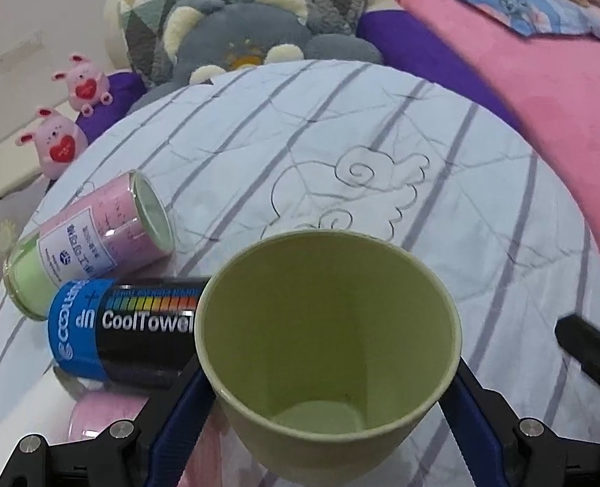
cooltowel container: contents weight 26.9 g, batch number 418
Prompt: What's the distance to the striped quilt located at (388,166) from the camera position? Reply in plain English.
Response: It's roughly 0.255 m from the lens.

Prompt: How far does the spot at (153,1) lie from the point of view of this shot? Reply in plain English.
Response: Estimated at 0.704 m.

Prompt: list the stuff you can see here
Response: a green cup, a black and blue cooltowel container, a pink and green can, two pink pig figures, a grey plush toy, a striped quilted cover, pink fabric and dark gripper fingers.

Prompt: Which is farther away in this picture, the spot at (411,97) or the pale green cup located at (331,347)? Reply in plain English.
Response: The spot at (411,97) is further.

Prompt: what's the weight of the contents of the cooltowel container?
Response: the contents weigh 26.9 g.

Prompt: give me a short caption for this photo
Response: a green cup held in a gripper over a striped quilted cover.

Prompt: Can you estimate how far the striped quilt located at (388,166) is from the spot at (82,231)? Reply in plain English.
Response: Estimated: 0.222 m.

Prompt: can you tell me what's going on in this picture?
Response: a gripper is holding an empty green cup above a white quilted surface with grey stripes, with some cans lying to the left and plush toys behind.

